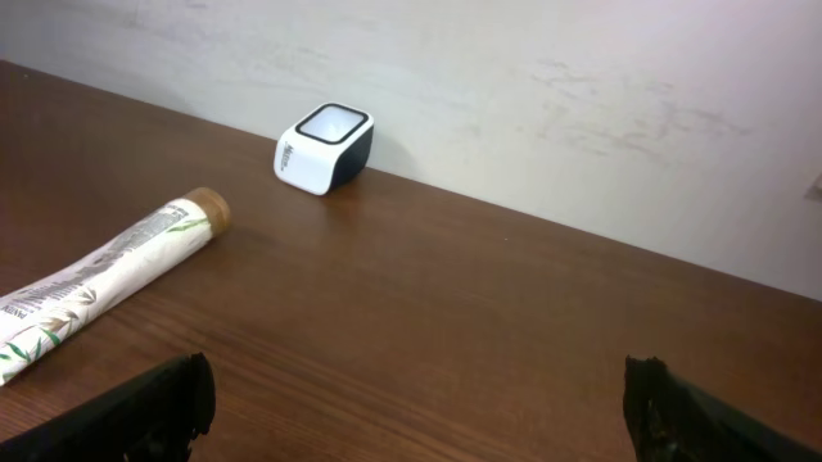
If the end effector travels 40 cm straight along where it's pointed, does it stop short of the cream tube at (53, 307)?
no

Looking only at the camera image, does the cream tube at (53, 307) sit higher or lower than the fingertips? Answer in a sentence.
The cream tube at (53, 307) is higher in the camera image.

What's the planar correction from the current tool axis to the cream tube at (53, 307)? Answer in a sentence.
Go 23.3 cm to the left and 8.7 cm down.

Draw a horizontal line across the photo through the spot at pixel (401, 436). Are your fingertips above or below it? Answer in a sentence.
In the photo, the fingertips are above the spot at pixel (401, 436).

